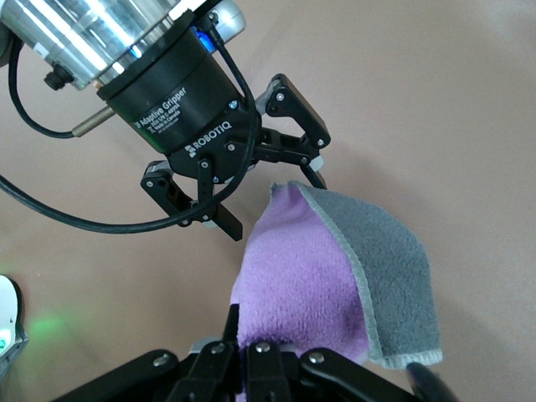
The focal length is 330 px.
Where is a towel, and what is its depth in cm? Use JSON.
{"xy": [333, 276], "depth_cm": 15.3}
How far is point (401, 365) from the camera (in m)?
0.152
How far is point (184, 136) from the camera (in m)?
0.205
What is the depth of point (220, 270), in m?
0.498
